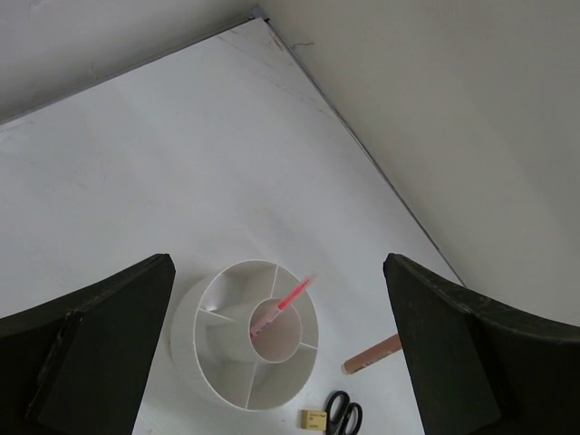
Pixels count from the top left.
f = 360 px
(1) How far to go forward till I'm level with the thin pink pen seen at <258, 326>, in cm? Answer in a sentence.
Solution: Depth-wise, along the approach, the thin pink pen seen at <258, 326> lies in front of the fingers by 6.3 cm.
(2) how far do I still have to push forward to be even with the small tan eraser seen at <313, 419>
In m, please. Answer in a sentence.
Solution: The small tan eraser seen at <313, 419> lies ahead of the gripper tips, along the gripper axis, by 0.008 m.
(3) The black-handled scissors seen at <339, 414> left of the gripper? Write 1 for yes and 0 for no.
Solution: 0
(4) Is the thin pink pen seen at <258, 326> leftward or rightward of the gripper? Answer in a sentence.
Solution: Compared with the jaws, the thin pink pen seen at <258, 326> is off to the left.
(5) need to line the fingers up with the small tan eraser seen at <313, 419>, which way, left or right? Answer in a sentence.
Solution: The small tan eraser seen at <313, 419> is positioned to the gripper's right.
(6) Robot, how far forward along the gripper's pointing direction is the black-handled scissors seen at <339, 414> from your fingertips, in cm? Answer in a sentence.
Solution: The forward offset of the black-handled scissors seen at <339, 414> from the gripper's fingertips along the tool axis is 1.9 cm.
